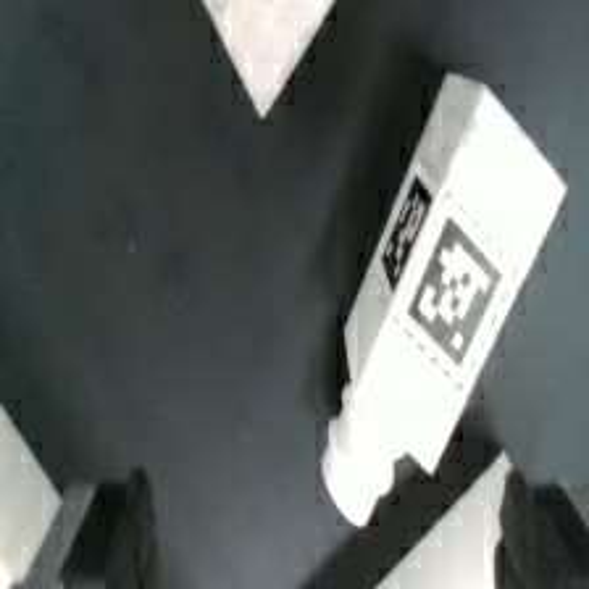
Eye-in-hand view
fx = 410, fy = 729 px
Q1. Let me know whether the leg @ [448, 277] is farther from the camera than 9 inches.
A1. no

